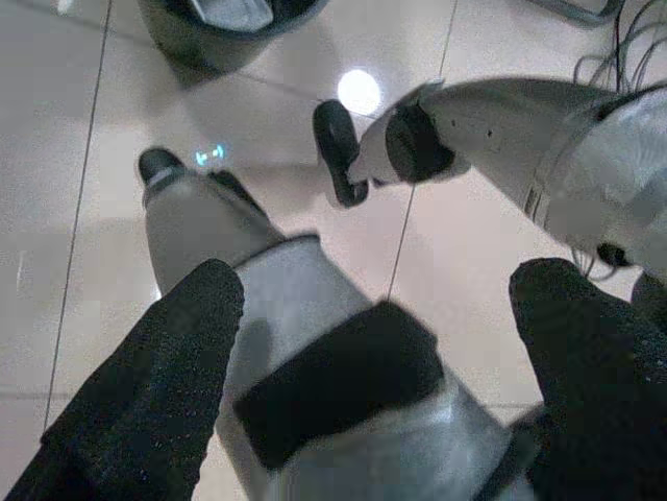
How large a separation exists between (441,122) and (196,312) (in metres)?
0.340

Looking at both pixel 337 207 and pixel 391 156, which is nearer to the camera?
pixel 391 156

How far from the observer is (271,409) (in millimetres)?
139

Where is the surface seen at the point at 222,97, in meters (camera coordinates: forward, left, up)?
(0.617, 0.166, 0.220)

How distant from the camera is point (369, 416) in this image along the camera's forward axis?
13.1 centimetres

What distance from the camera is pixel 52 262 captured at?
0.586 metres

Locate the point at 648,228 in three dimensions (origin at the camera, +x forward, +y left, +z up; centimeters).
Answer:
(20.5, -15.1, 1.0)

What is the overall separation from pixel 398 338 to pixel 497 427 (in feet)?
0.136

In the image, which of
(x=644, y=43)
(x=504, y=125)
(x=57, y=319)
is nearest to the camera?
(x=504, y=125)

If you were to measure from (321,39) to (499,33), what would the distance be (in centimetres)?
33.9

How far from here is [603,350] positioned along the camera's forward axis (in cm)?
7.2

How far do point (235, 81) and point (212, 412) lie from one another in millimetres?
611

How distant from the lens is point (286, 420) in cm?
13.6

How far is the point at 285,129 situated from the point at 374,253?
258 mm

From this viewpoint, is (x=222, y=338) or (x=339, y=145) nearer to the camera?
(x=222, y=338)

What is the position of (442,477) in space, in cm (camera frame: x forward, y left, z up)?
(12.0, -3.0, -6.5)

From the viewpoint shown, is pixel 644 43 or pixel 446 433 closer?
pixel 446 433

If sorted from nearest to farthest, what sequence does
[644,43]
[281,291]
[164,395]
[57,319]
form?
[164,395] → [281,291] → [57,319] → [644,43]

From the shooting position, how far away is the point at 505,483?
12.0 cm

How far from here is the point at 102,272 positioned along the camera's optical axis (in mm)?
608

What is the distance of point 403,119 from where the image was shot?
40.3 cm

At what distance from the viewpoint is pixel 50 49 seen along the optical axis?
0.538m

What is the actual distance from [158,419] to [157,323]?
17mm
